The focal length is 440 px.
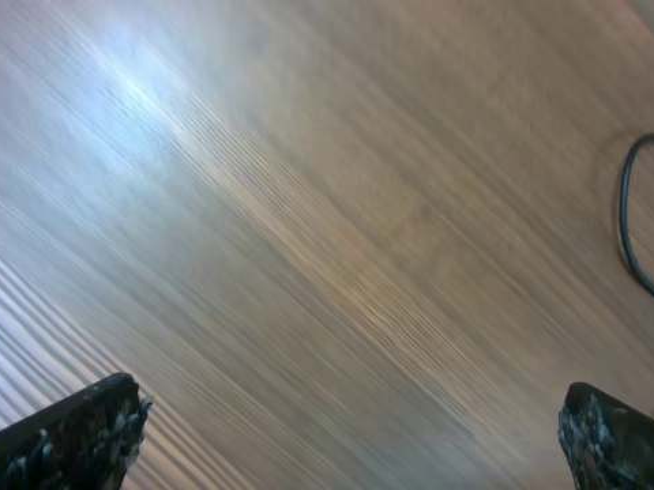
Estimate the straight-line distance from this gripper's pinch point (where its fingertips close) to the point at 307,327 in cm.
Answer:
21.1

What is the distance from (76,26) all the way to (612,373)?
0.470 metres

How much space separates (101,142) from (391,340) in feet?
0.772

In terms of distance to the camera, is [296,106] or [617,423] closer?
[617,423]

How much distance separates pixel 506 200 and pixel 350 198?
0.416ft

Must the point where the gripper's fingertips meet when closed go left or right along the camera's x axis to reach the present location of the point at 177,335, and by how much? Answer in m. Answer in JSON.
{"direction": "left", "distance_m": 0.101}

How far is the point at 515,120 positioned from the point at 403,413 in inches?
9.70

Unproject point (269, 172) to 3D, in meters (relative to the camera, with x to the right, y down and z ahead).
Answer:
(-0.040, -0.051, 0.311)

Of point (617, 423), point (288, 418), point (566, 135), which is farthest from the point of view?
point (566, 135)

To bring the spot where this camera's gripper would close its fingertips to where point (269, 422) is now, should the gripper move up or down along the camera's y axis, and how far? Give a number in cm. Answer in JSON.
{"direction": "down", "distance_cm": 8.3}

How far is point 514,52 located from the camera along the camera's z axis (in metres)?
0.358

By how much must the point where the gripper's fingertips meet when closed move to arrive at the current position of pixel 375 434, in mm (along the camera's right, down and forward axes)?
(29, 98, 210)

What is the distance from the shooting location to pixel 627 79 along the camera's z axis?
1.235 ft

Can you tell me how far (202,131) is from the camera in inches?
12.06

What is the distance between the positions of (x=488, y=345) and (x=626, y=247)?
0.484 ft

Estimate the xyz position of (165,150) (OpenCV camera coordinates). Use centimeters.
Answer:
(-10.7, -6.3, 30.0)

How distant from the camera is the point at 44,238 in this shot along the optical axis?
0.926ft

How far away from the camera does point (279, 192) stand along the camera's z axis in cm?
31.1

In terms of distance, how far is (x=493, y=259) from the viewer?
1.099 feet

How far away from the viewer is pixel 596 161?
0.361 m

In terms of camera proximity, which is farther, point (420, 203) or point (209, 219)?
point (420, 203)

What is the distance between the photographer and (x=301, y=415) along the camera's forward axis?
29.8 cm

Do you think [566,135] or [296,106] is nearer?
[296,106]

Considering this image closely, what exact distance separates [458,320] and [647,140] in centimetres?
24.5

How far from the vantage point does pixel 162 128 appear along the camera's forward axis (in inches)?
11.87

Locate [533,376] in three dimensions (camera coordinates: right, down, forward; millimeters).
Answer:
(160, 102, 330)

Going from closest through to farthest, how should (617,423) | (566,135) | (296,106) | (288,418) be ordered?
(617,423)
(288,418)
(296,106)
(566,135)
